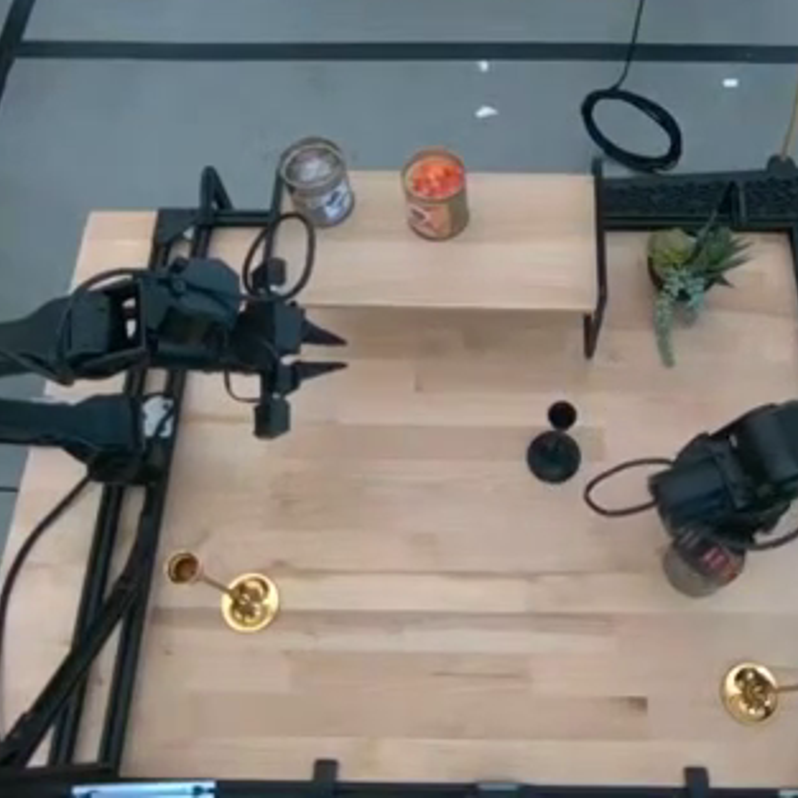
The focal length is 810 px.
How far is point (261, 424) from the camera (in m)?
0.797
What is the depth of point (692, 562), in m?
0.837
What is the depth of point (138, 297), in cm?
73.5
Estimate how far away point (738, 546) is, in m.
0.855
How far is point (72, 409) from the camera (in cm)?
89.6
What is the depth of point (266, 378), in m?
0.821
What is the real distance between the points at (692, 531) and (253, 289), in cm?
50.8
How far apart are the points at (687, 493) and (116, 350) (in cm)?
53.3
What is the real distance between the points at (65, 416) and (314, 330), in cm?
29.6
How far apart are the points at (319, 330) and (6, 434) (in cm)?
33.9
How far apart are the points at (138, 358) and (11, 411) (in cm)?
23.0
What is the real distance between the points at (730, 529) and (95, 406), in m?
0.701
